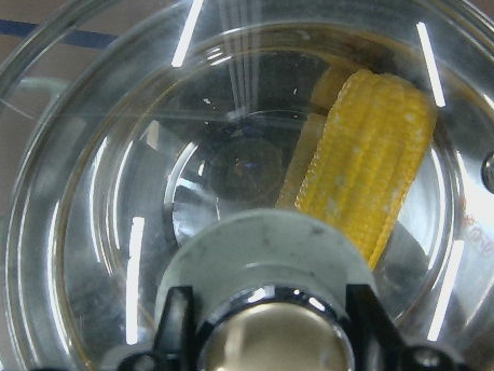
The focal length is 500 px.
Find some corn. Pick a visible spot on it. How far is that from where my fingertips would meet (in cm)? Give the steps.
Where the fingertips would meet: at (270, 315), depth ≈ 16.0 cm
Corn: at (370, 153), depth ≈ 23.2 cm
Ahead = object depth − fingertip depth = 23.2 − 16.0 = 7.2 cm
Right of the fingertips ≈ 5.2 cm
Down from the fingertips ≈ -4.8 cm
Distance = √(ahead² + right² + down²) = √(7.2² + 5.2² + (-4.8)²) = 10.1 cm
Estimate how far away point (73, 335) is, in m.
0.22
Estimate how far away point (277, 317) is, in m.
0.13
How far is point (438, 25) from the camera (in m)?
0.20
